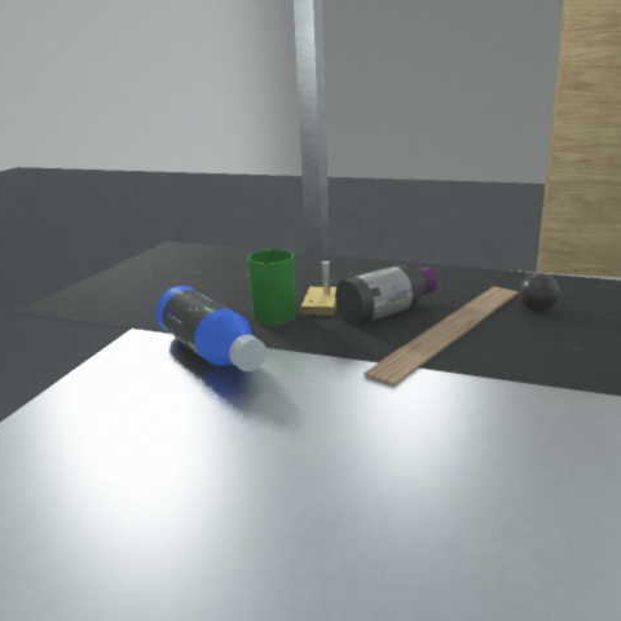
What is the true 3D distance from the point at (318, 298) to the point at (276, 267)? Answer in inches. 3.3
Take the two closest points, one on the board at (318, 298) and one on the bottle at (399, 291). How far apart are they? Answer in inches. 0.4
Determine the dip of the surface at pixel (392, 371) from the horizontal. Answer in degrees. 0
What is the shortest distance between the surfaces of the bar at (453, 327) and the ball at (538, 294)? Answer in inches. 0.8
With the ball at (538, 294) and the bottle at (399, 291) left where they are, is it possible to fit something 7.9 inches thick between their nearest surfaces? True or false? False
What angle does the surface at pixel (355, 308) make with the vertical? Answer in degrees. 0
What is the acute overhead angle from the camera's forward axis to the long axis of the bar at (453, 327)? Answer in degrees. 41
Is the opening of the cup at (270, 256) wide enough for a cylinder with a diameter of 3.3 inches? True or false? False
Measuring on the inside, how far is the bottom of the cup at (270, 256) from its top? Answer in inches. 2.6
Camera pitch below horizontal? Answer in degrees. 22
